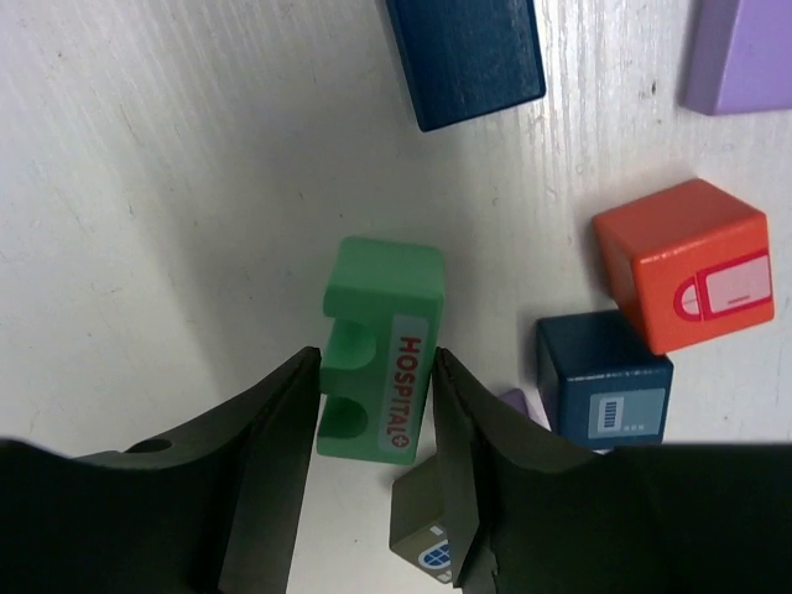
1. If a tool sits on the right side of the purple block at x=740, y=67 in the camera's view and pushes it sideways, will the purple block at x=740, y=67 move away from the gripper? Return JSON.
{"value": "no"}
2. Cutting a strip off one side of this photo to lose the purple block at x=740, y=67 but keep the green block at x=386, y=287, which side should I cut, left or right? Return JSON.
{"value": "right"}
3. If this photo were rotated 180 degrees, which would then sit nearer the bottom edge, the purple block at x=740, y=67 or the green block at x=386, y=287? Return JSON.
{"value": "the purple block"}
